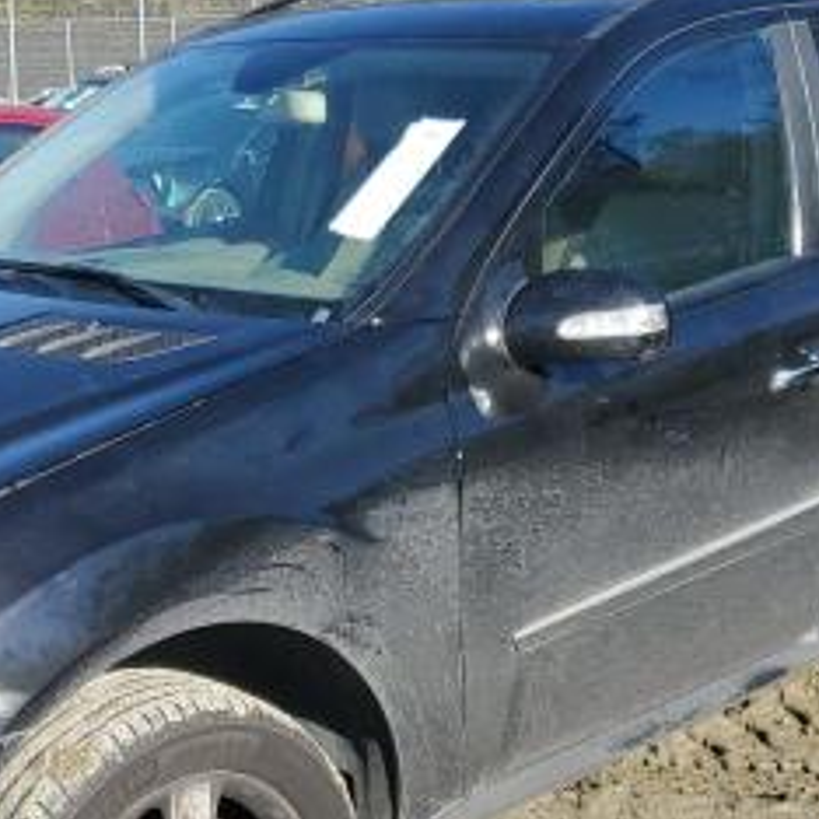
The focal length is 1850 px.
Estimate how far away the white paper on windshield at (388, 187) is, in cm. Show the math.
Edge pixels: (445, 117), (345, 240)
Actual span ≈ 29.7 cm
Apparent span = √((445 - 345)² + (240 - 117)²) = 159 px
Depth = focal length · actual span / apparent span = 1850 · 29.7 / 159 = 345.6 cm
